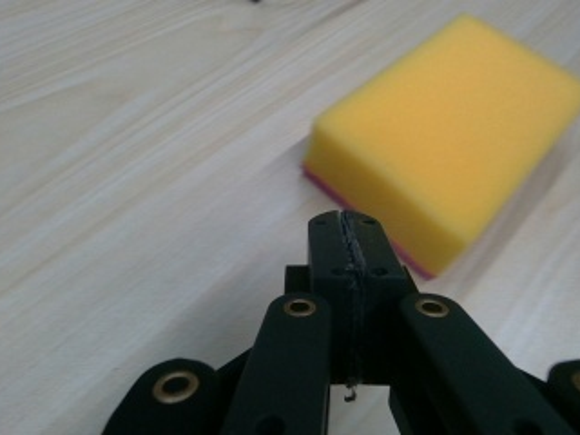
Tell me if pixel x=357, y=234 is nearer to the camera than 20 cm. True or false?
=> True.
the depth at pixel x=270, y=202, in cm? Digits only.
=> 16.0
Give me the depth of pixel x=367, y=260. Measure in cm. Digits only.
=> 8.3
